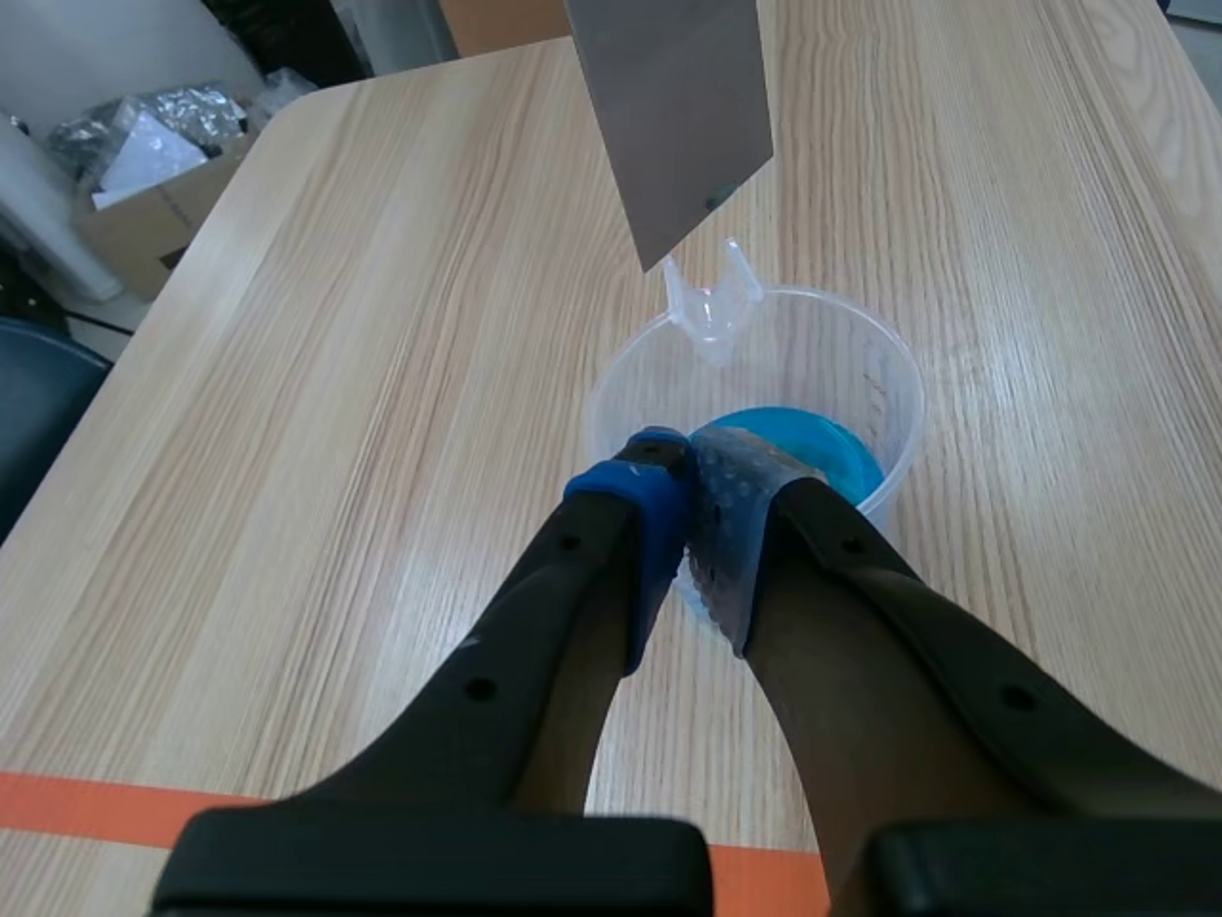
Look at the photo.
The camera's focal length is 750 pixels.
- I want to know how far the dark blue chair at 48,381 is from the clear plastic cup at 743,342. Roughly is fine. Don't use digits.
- forty-three centimetres
